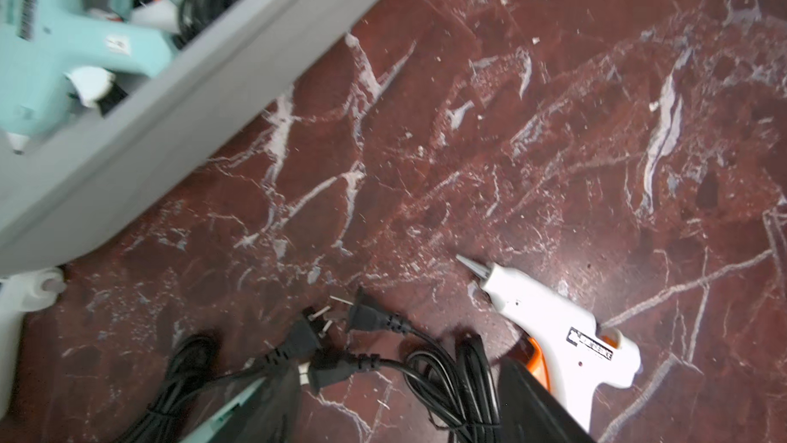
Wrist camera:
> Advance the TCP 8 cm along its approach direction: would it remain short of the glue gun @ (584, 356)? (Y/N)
N
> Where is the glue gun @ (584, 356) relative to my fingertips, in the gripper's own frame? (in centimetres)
11.5 cm right, 6.9 cm down, 5.8 cm forward
